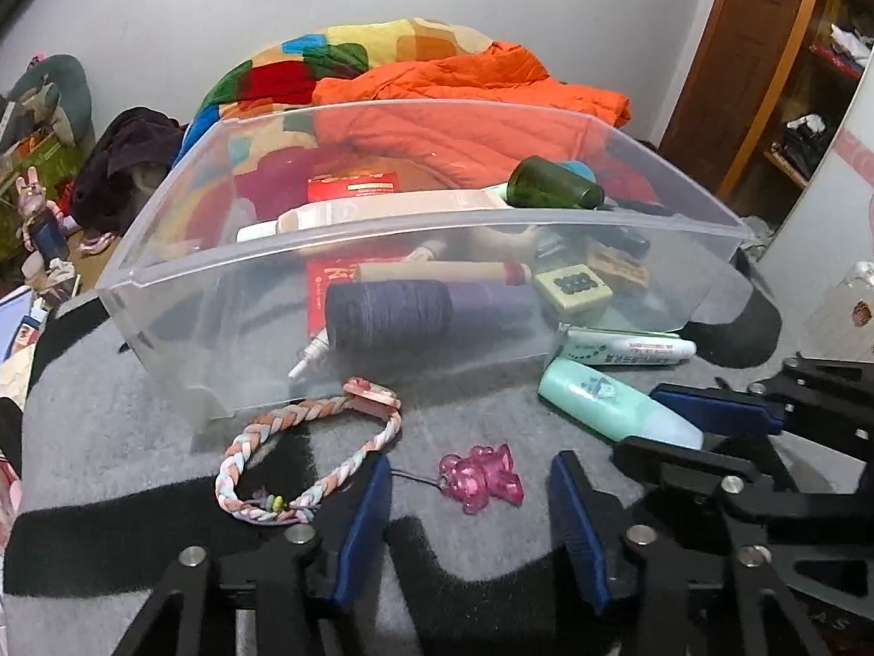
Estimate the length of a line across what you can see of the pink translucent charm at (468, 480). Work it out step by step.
Physical size: about 2.5 cm
Opposite edges: (441, 485), (514, 472)
Size in the image = sqrt((514 - 441)^2 + (485 - 472)^2) = 74 px
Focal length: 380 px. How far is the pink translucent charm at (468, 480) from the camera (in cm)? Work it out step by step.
Depth = focal length * physical size / size in the image = 380 * 2.5 / 74 = 12.8 cm
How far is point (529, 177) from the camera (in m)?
0.219
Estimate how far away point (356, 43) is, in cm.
57.3
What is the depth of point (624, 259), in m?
0.131
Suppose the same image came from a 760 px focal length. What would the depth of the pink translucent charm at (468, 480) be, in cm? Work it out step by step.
Depth = focal length * physical size / size in the image = 760 * 2.5 / 74 = 25.7 cm
